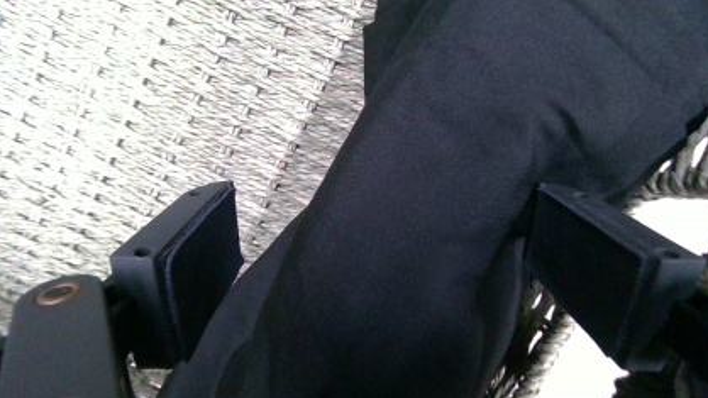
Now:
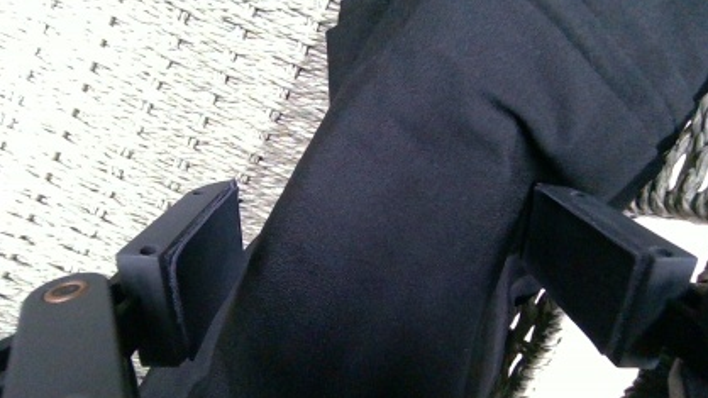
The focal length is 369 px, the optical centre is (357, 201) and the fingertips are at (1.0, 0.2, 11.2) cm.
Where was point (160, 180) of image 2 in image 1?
[206, 165]
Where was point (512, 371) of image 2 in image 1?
[532, 348]
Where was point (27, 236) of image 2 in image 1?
[93, 213]
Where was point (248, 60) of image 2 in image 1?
[288, 55]
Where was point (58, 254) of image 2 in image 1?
[118, 230]
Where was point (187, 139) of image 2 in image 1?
[231, 128]
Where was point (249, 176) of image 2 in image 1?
[287, 163]
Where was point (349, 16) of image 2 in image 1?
[385, 13]
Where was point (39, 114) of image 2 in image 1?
[107, 105]
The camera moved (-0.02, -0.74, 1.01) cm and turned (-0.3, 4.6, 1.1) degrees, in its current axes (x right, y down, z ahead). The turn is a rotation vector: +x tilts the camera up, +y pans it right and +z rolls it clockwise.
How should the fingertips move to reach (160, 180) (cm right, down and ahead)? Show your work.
Same point in image 1: (206, 165)
Lens distortion: small
Without the rotation = (206, 165) rotated by (0.3, -4.6, -1.1) degrees = (169, 165)
Shift in y = 165 - 180 = -15 px
Pixels from centre = 165 - 201 = -36 px
Depth = (focal length × move down - pixels from centre × move ahead) / shift = (369 × (-0.74) - (-36) × 1.01) / (-15) = (-273.06 - (-36.36)) / (-15) = -236.7 / (-15) = 15.8 cm
Right of the camera = (x - centre x) × depth / focal length = (160 - 357) × 15.8 / 369 = -8.4 cm
Down from the camera = (y - centre y) × depth / focal length = (180 - 201) × 15.8 / 369 = -0.9 cm
Offset = (right, down, depth) - fingertips = (-8.4, -0.9, 15.8) - (1.0, 0.2, 11.2) = (-9.4, -1.1, 4.6) cm
Would the fingertips close on that exact spot? no
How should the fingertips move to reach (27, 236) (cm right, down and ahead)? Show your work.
Same point in image 1: (93, 213)
Lens distortion: small
Without the rotation = (93, 213) rotated by (0.3, -4.6, -1.1) degrees = (46, 217)
Shift in x = 46 - 27 = 19 px
Pixels from centre = 46 - 357 = -311 px
Depth = (focal length × move right - pixels from centre × move ahead) / shift = (369 × (-0.02) - (-311) × 1.01) / 19 = (-7.38 - (-314.11)) / 19 = 306.73 / 19 = 16.1 cm
Right of the camera = (x - centre x) × depth / focal length = (27 - 357) × 16.1 / 369 = -14.4 cm
Down from the camera = (y - centre y) × depth / focal length = (236 - 201) × 16.1 / 369 = 1.5 cm
Offset = (right, down, depth) - fingertips = (-14.4, 1.5, 16.1) - (1.0, 0.2, 11.2) = (-15.4, 1.3, 4.9) cm
Would the fingertips close on that exact spot? no
